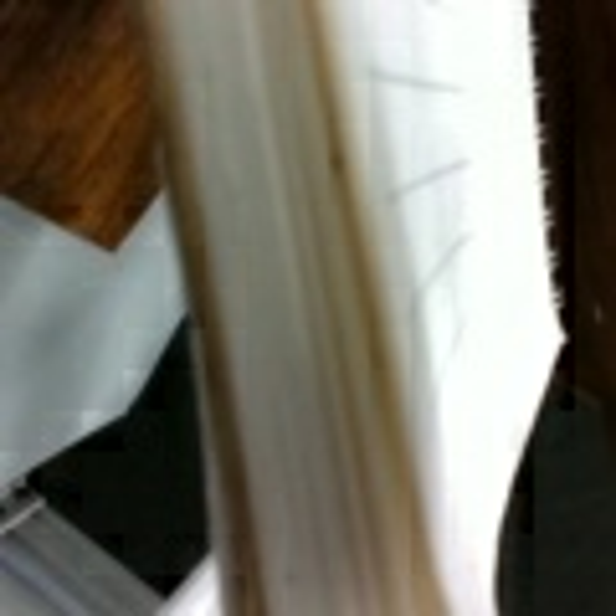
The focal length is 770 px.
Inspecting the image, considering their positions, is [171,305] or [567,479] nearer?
[171,305]

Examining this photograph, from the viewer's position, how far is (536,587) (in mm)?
639

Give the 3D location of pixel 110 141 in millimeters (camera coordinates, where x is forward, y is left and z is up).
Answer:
(311, 89, 76)

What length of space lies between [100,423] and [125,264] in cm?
14.7

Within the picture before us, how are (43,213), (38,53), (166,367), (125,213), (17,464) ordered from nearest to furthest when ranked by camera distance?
1. (38,53)
2. (43,213)
3. (125,213)
4. (17,464)
5. (166,367)

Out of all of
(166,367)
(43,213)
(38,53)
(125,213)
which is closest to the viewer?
(38,53)

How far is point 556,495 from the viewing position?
621 mm

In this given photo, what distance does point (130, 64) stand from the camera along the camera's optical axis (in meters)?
0.295

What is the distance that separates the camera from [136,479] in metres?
0.581

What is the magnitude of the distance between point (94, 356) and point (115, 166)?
6.29 inches

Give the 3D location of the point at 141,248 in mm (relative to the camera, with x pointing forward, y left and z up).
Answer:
(427, 105, 46)

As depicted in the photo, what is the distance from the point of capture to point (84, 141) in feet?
0.974

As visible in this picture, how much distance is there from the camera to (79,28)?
0.852 ft

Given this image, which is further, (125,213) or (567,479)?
(567,479)

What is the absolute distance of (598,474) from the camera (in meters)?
0.606

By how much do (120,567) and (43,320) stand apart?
10.94 inches

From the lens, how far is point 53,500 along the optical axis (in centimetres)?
55.0

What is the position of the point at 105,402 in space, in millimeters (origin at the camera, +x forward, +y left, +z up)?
(508, 148, -46)

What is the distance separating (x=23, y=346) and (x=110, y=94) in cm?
14.2

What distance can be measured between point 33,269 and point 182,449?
0.999 feet

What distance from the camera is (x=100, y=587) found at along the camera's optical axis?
0.568 meters

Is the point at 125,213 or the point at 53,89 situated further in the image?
the point at 125,213
